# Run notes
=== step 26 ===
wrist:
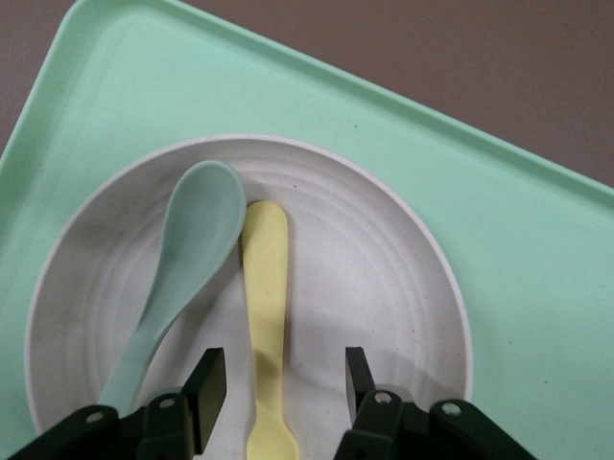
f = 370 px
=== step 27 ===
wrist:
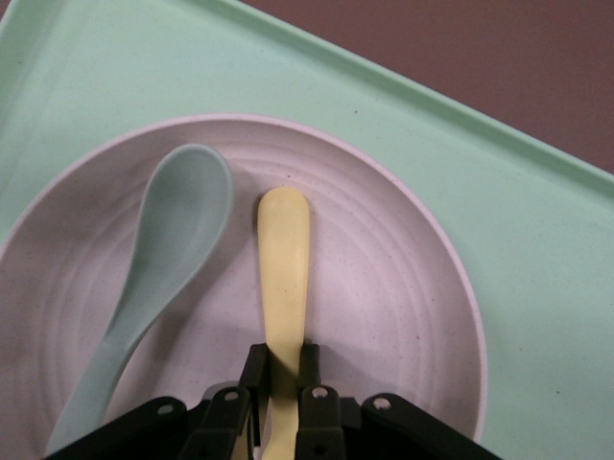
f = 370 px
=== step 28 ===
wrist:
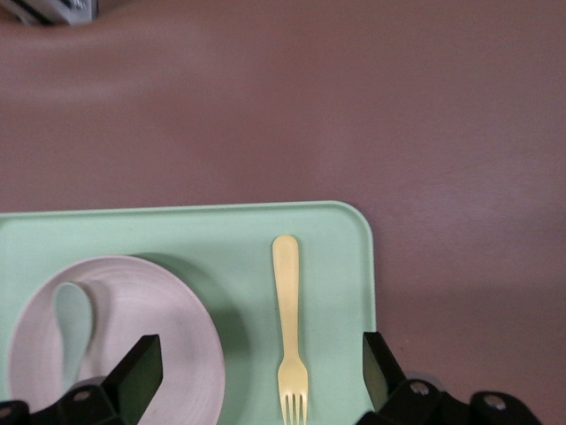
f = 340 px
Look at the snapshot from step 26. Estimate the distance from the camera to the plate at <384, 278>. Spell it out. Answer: eighteen centimetres
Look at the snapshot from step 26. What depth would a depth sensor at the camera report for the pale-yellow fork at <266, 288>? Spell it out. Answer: eighteen centimetres
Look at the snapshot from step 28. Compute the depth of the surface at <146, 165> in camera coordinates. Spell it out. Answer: thirty-three centimetres
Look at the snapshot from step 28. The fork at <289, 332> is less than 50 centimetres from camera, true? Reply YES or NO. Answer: YES
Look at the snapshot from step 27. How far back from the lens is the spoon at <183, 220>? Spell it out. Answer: fifteen centimetres
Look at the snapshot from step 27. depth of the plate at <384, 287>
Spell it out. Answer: sixteen centimetres
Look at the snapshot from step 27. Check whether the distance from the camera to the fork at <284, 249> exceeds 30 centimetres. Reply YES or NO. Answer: NO
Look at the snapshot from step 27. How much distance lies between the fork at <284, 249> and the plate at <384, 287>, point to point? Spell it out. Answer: five centimetres
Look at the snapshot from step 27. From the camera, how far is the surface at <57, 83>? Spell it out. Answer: seventeen centimetres
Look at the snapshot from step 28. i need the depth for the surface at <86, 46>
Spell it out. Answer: thirty-four centimetres
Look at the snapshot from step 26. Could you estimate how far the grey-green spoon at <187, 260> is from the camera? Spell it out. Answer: seventeen centimetres
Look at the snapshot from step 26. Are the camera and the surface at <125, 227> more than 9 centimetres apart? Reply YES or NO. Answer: YES
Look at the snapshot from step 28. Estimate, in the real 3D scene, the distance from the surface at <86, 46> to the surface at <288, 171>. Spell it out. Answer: twenty-four centimetres
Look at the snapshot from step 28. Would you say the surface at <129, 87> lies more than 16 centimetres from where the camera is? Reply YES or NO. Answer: YES
